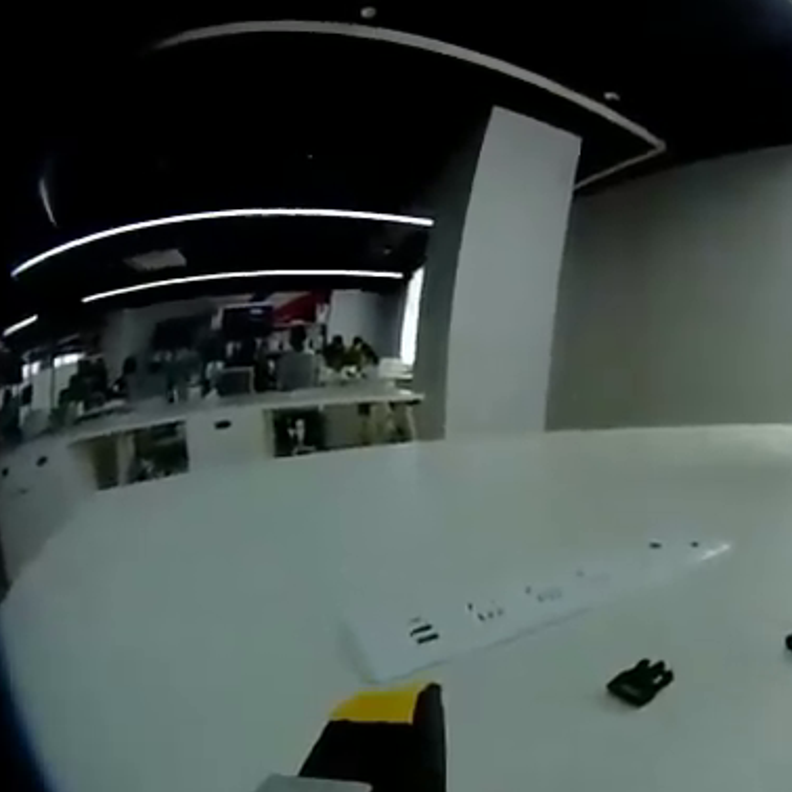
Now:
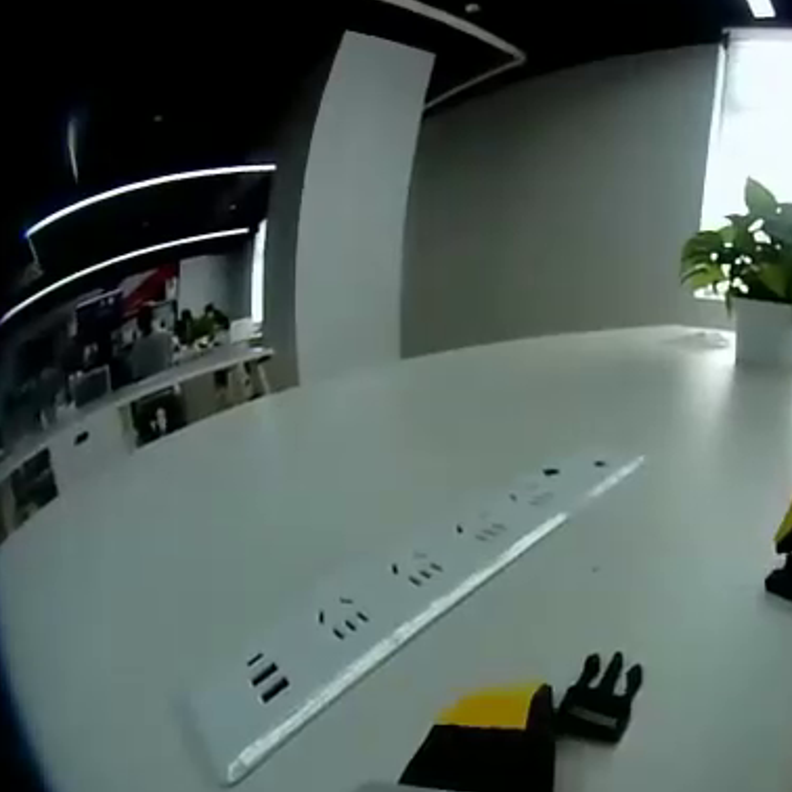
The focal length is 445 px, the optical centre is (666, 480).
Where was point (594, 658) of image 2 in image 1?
[645, 661]
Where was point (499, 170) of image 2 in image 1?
[646, 258]
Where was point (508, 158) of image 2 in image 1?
[654, 246]
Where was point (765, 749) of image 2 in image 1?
[737, 734]
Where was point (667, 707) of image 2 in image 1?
[683, 697]
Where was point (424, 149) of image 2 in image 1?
[574, 229]
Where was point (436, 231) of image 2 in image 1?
[586, 310]
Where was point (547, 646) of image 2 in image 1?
[619, 650]
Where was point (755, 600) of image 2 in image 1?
[774, 650]
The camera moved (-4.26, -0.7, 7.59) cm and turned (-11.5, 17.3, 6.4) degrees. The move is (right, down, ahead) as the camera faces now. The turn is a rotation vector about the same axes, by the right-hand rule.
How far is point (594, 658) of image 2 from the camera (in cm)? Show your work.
In image 1: (645, 661)
Lens distortion: too large to triangulate
Estimated depth ≈ 13.8 cm
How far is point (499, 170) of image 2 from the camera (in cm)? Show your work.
In image 1: (646, 258)
Lens distortion: too large to triangulate
Estimated depth ≈ 225.5 cm
